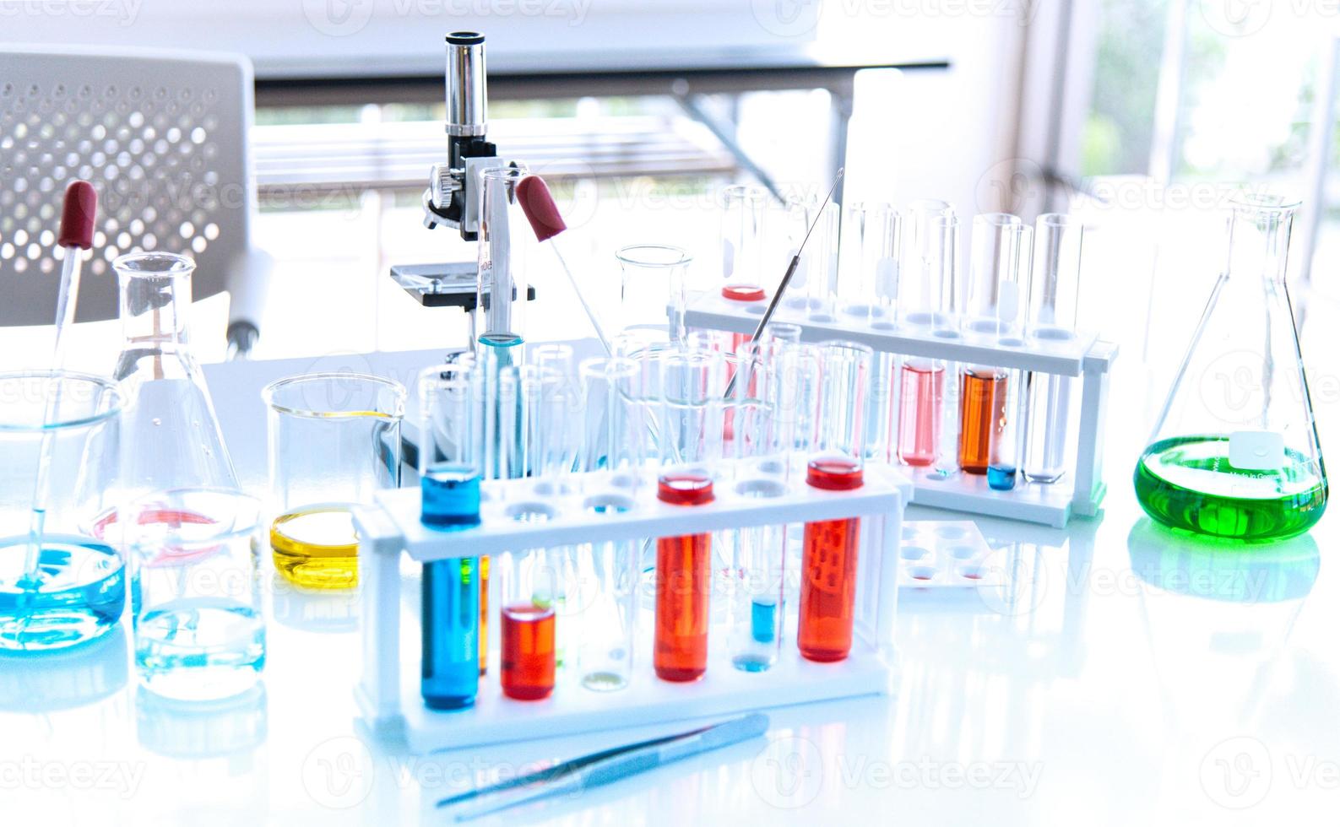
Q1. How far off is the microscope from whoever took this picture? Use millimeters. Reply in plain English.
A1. 1071 millimetres, roughly.

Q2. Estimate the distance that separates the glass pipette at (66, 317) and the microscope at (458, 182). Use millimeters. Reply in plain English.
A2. Straight line: 199 millimetres.

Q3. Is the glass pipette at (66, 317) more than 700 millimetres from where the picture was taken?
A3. Yes.

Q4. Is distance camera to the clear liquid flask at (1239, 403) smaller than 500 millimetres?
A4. No.

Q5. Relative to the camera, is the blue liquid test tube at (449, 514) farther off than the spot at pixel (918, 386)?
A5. No.

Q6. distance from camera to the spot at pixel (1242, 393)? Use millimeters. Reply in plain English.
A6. That's 1092 millimetres.

